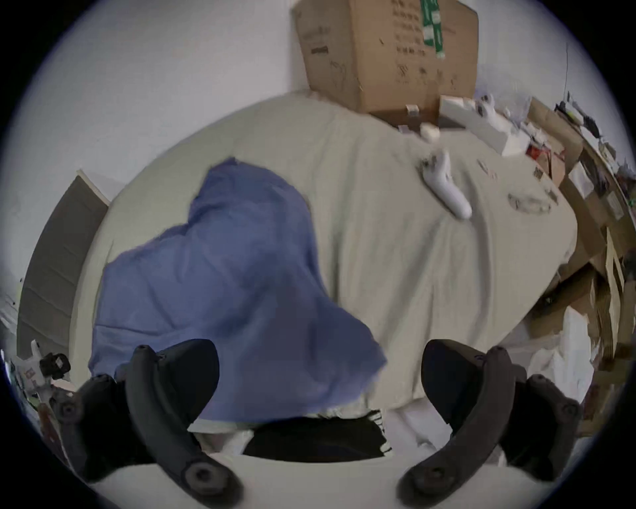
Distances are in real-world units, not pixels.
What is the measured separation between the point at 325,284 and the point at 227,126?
2.556 ft

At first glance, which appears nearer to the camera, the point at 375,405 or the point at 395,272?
the point at 375,405

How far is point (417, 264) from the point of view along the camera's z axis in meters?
0.206

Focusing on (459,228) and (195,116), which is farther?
(195,116)

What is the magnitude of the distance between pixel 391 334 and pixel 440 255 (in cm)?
11.7

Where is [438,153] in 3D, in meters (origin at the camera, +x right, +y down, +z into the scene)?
(0.203, -0.170, 0.244)

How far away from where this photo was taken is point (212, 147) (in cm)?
50.0

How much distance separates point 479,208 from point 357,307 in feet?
0.838

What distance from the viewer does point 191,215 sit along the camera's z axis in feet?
1.006

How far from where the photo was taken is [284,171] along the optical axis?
33.2 centimetres

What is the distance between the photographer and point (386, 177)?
0.937ft

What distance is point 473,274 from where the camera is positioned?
0.184m

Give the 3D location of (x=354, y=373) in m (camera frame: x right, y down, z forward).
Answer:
(0.036, 0.116, 0.158)

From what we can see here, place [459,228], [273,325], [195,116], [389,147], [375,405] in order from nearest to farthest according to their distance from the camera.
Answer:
[375,405]
[273,325]
[459,228]
[389,147]
[195,116]

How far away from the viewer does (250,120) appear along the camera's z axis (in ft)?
1.864

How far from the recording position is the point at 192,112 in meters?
0.645

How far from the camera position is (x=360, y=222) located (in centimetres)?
24.7

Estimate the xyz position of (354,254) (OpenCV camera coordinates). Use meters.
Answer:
(0.045, -0.001, 0.226)

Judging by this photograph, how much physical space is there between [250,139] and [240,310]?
47.7 cm

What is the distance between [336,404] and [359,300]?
114 mm

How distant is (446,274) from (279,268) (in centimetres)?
20.6

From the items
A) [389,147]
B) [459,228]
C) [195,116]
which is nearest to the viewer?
[459,228]

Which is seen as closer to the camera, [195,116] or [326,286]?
[326,286]
